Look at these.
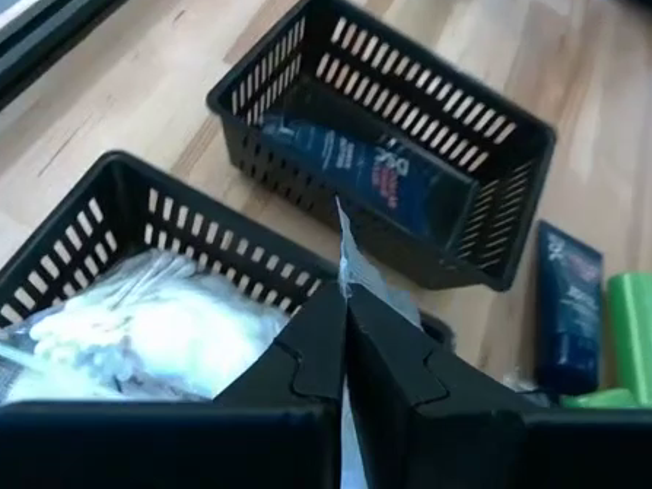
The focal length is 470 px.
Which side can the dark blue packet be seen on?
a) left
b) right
b)
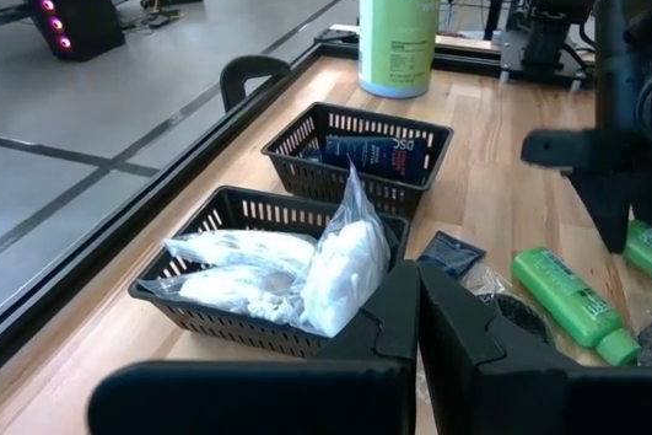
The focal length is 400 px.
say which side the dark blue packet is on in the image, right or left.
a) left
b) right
b)
